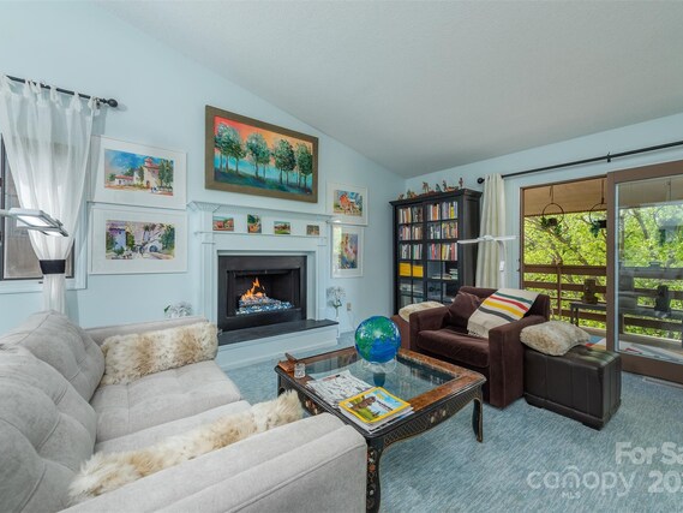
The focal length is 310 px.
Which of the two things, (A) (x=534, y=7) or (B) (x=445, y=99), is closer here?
(A) (x=534, y=7)

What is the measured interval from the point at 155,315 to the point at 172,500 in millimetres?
2794

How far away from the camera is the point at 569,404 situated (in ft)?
6.72

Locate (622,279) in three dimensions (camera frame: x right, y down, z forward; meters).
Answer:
(2.79, 0.23, 2.98)

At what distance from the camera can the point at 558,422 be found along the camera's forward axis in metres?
2.03

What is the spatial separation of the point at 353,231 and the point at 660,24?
11.1 feet

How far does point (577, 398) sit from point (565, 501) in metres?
0.82

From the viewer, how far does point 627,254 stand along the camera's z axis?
2959 millimetres

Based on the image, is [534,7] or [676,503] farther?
[534,7]

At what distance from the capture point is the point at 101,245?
2843 mm

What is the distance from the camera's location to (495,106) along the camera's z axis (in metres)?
2.97

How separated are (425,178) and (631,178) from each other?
2.51m

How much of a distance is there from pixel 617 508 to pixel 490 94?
3.01 metres

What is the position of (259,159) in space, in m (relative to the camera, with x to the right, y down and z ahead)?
(-0.92, -1.11, 3.64)

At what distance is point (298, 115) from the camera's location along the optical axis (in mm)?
3873

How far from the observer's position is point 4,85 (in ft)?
8.00

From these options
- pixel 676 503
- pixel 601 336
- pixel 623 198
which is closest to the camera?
pixel 676 503

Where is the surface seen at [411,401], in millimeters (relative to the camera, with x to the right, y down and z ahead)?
(345, 711, 1523)

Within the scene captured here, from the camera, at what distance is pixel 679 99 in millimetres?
2491

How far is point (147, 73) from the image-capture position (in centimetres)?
305

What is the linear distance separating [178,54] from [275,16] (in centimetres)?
133

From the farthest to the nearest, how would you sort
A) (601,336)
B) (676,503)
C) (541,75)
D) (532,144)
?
(601,336) > (532,144) > (541,75) > (676,503)

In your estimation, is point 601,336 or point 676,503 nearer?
point 676,503
